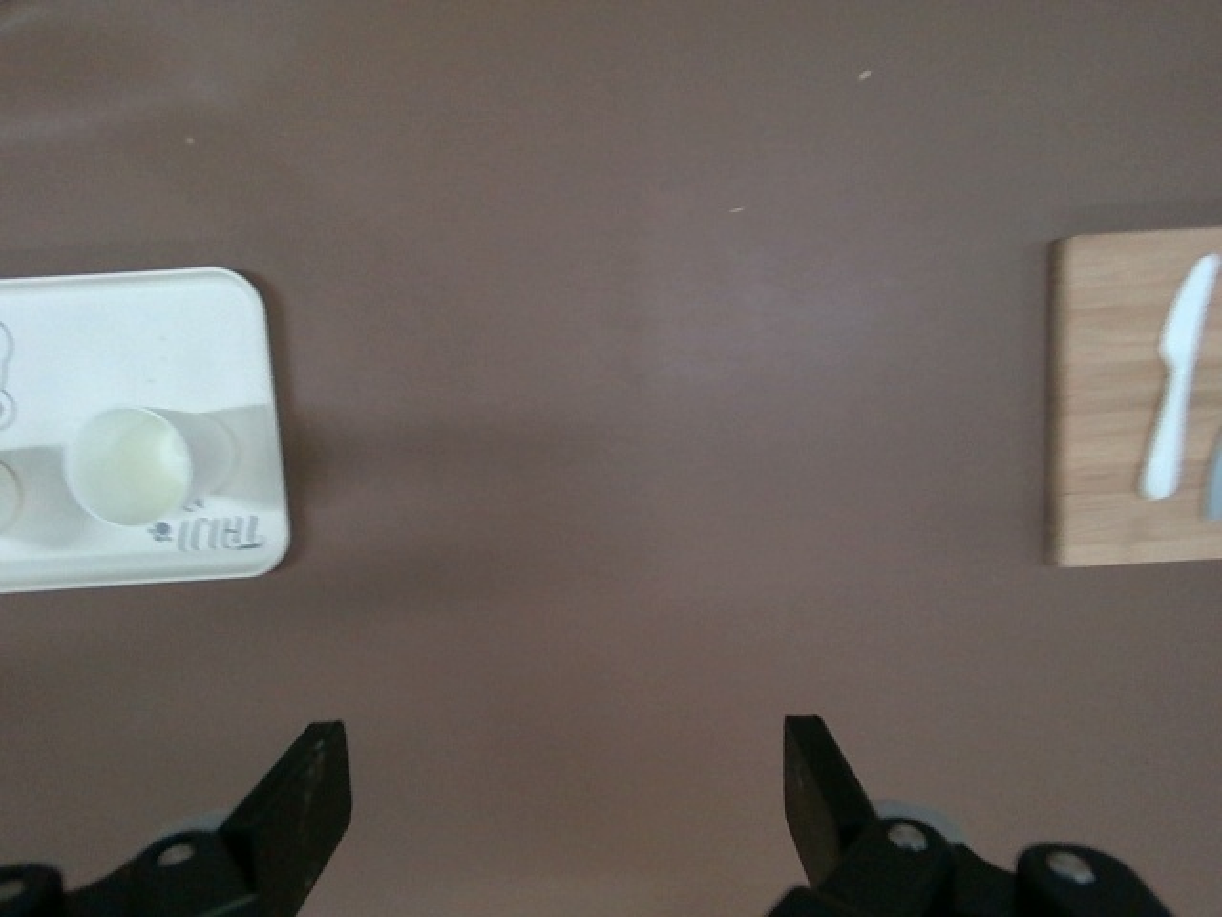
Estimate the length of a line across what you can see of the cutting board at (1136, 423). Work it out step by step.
Actual size ~ 23.5 cm
Edge pixels: (1136, 234), (1136, 562)
Size in the image = 562 - 234 = 328 px
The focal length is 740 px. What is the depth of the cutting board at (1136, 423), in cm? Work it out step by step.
Depth = focal length * actual size / size in the image = 740 * 23.5 / 328 = 53.0 cm
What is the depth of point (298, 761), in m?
0.129
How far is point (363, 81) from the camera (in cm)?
50.6
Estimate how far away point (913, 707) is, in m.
0.564
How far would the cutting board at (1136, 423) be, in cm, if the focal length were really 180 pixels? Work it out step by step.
Depth = focal length * actual size / size in the image = 180 * 23.5 / 328 = 12.9 cm
